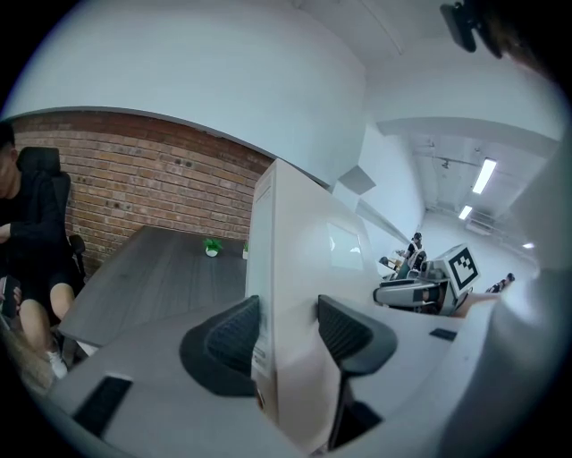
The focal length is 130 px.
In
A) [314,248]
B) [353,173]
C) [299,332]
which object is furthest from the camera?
[353,173]

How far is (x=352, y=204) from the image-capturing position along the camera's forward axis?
4.155 feet

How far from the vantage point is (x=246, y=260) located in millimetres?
762

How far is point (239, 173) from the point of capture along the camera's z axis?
875 millimetres

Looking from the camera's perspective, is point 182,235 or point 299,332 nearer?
point 299,332

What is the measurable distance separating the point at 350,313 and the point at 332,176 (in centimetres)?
121.6

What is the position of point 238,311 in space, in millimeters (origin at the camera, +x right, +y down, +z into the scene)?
(-27, 45, 66)

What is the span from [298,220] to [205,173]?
0.920 m

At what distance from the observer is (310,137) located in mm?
885

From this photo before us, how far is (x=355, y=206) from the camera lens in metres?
1.295

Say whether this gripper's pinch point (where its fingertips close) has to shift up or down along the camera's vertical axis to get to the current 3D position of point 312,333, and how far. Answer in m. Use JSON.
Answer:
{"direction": "down", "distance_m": 0.028}

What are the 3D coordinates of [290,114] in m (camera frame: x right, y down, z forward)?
(0.027, -0.790, 0.758)

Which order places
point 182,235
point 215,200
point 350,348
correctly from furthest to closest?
point 215,200, point 182,235, point 350,348

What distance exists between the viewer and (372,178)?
1.056 meters

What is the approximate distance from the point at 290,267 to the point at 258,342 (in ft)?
0.200

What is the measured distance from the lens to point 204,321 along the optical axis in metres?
0.049

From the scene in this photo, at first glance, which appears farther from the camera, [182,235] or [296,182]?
[182,235]

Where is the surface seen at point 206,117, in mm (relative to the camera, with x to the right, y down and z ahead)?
(-441, -622, 550)

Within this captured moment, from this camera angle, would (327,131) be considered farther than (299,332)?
Yes

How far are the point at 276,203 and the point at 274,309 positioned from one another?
0.258 feet

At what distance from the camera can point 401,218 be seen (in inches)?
91.88

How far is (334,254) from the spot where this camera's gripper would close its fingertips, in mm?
51

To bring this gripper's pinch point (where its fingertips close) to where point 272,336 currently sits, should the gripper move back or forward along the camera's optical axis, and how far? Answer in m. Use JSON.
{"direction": "back", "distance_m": 0.036}

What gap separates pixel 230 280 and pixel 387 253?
11.963 ft

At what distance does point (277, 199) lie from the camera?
10.9 centimetres

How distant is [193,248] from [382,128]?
178.1 cm

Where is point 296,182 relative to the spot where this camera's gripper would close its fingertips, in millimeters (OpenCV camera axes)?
(2, -99, 15)
